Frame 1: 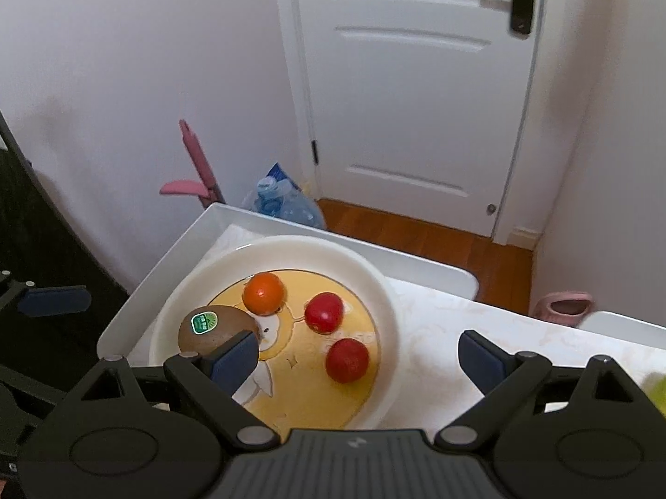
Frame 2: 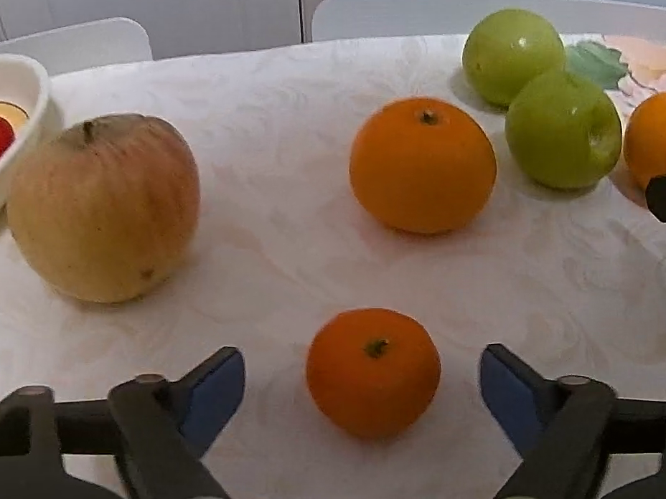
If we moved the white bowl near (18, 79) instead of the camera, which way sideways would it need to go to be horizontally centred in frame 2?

Right.

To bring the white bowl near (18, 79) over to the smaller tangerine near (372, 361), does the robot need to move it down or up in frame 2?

Down.

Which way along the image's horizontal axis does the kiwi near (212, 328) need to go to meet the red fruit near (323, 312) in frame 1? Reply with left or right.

Right.

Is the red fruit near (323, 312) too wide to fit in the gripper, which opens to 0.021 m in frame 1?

Yes.

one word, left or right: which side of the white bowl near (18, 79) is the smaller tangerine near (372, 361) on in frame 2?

Right.

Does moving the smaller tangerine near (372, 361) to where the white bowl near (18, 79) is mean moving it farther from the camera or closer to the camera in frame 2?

Farther.

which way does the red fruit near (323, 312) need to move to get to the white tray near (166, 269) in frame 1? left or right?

Left.

